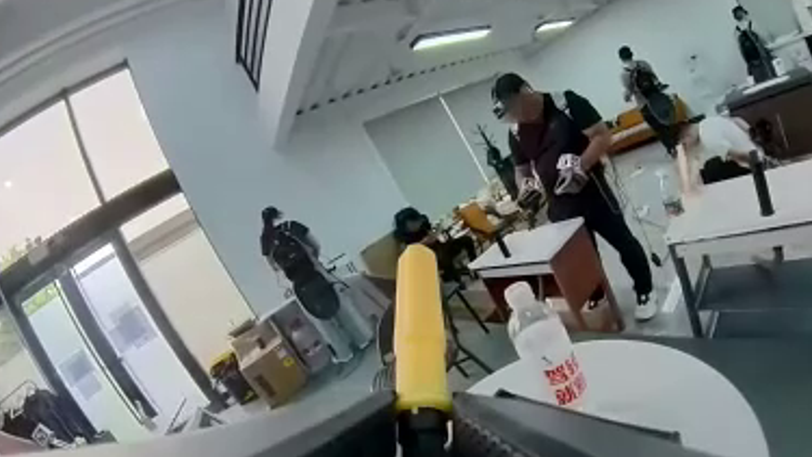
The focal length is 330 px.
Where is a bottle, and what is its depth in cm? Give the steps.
Position in the image: (538, 334)
Edges: (520, 358), (569, 334)
Apparent size = √((569 - 520)² + (358 - 334)²) = 55 px
True size ≈ 6.2 cm
Depth = focal length × true size / apparent size = 330 × 6.2 / 55 = 37.2 cm
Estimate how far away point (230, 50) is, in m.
3.545
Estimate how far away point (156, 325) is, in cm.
308.1
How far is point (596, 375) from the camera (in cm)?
44.9
